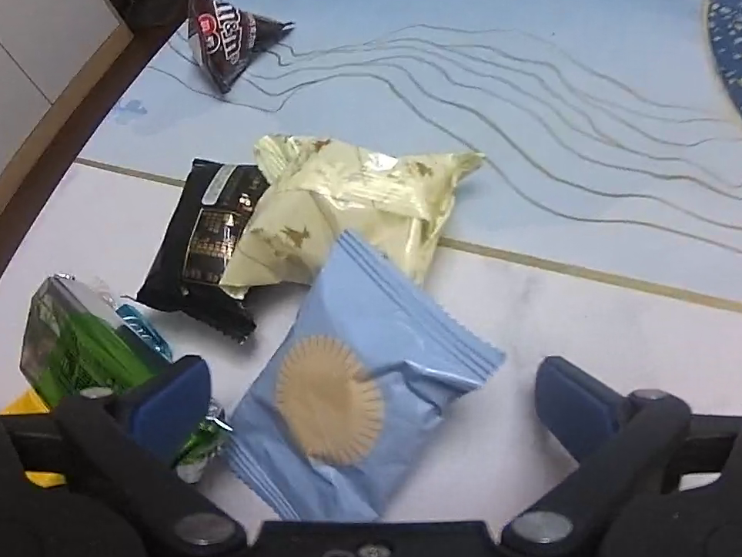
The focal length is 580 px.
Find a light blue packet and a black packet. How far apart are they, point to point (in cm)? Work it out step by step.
Light blue packet: at (339, 416), depth ≈ 14.3 cm
Black packet: at (218, 200), depth ≈ 20.5 cm
Difference in the image plane ≈ 7.6 cm
Depth difference = 20.5 - 14.3 = 6.2 cm
Distance = sqrt(difference in the image plane^2 + depth difference^2) = sqrt(7.6^2 + 6.2^2) = 9.8 cm
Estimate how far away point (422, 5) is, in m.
0.283
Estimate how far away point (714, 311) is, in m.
0.158
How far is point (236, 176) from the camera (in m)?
0.211
